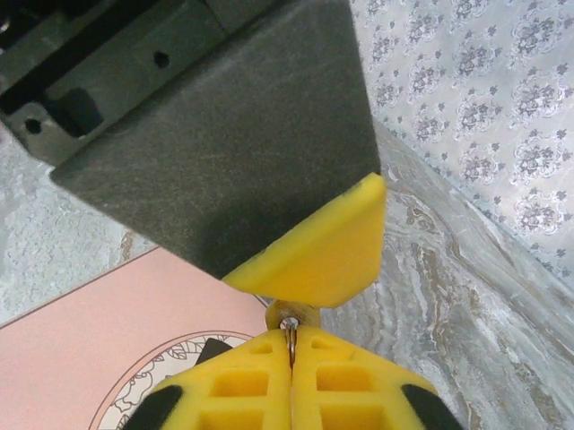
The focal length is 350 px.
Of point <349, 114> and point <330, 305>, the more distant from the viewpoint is point <330, 305>.
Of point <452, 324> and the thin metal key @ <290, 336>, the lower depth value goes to the thin metal key @ <290, 336>.
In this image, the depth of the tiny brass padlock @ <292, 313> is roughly 9 cm.
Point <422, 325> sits 37 cm from the camera.
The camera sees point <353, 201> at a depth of 6 cm.
